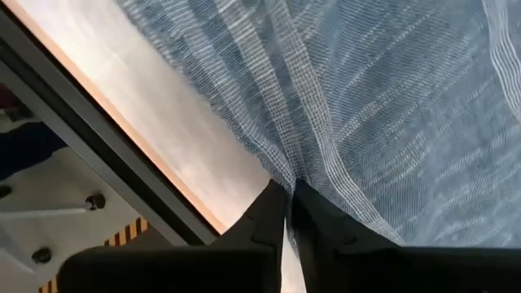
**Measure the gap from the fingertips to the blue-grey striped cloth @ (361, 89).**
Roughly 4.9 cm

